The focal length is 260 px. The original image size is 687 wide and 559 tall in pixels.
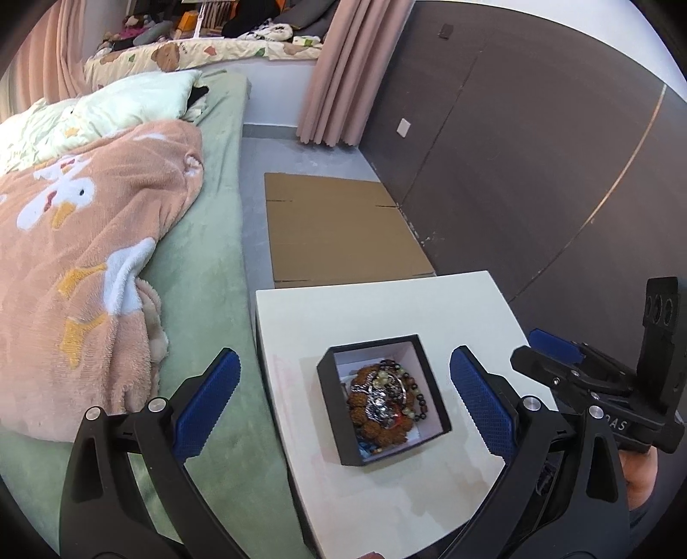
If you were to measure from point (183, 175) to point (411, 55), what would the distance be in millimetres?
1454

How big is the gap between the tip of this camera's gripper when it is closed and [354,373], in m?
0.177

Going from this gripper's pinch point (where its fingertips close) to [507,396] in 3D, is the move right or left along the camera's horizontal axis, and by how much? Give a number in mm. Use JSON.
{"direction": "right", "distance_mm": 55}

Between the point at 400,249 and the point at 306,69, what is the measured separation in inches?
47.94

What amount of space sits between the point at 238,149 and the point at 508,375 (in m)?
0.733

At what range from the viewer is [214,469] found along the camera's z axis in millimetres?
182

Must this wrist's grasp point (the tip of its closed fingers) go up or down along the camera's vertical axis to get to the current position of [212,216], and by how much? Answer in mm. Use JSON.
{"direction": "up", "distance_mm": 133}

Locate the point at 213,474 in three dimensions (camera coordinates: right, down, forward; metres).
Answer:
(-0.126, 0.191, 0.178)

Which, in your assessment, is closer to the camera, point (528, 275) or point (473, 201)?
point (528, 275)

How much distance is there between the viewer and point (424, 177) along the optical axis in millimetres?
1167

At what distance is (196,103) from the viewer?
58.2 cm

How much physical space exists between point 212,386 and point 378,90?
1.764 metres

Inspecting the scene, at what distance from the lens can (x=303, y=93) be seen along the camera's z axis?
4.413 ft

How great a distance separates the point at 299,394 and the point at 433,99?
1329mm

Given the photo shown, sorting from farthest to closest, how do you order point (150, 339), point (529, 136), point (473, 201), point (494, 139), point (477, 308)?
point (473, 201) > point (494, 139) > point (529, 136) > point (477, 308) > point (150, 339)

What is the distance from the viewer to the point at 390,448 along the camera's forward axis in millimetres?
230

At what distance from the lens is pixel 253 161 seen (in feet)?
4.303

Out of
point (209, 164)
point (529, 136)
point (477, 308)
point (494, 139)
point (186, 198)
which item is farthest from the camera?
point (494, 139)

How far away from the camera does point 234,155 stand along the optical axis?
528 millimetres

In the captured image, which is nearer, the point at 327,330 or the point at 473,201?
the point at 327,330

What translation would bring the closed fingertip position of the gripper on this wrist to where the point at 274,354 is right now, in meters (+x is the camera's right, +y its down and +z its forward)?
(-0.077, 0.052, 0.147)

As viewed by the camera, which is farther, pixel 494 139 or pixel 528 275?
pixel 494 139

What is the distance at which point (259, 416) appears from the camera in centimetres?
23.6

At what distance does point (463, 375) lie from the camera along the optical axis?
93mm

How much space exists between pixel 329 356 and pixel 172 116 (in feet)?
2.138

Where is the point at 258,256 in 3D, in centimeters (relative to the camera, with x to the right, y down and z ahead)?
(-31.0, -7.3, 93.2)

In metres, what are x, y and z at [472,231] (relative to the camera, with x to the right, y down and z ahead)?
(0.501, -0.172, 0.925)
